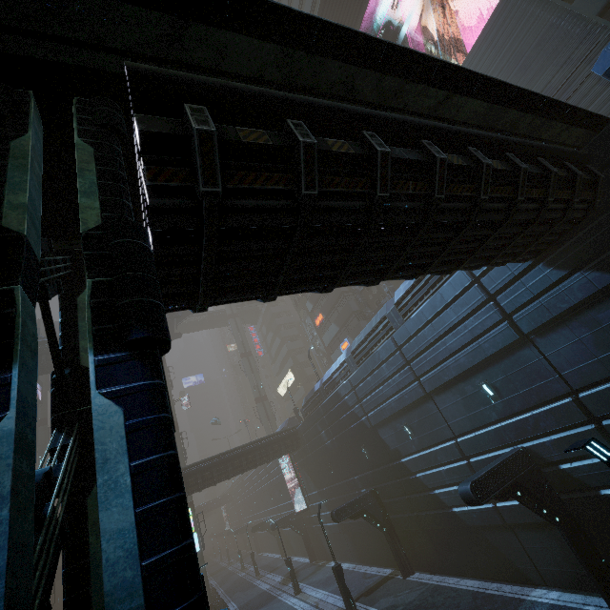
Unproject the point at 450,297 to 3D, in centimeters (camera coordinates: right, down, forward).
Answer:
(660, -32, 1385)

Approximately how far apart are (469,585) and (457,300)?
1396 centimetres

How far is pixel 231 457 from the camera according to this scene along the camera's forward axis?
28.2 m

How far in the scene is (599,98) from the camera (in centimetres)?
1661

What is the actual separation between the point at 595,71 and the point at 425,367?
41.2 ft

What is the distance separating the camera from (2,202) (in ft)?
8.54

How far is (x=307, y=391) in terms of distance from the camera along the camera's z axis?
2216 inches

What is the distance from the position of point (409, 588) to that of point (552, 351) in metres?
16.1

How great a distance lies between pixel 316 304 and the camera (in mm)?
44312

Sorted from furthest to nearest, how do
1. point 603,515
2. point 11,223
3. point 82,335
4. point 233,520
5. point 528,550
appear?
point 233,520 > point 528,550 > point 603,515 > point 82,335 > point 11,223

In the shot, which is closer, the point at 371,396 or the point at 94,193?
the point at 94,193

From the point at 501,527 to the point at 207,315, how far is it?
56784mm

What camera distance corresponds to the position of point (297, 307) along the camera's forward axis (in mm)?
52188

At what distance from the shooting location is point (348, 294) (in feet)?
126

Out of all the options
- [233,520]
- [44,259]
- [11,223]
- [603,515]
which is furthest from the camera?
[233,520]

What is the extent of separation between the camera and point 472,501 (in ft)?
33.4

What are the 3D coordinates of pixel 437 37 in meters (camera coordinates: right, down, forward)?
(16.96, -34.35, 39.19)

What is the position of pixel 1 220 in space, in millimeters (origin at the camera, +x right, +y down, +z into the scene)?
(-2484, -690, 2496)

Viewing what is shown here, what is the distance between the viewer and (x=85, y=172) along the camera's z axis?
3.10 m

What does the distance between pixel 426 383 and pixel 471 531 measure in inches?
289

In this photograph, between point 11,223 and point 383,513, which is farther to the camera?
point 383,513

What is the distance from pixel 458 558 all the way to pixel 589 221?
56.0ft

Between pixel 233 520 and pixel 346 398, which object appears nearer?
pixel 346 398
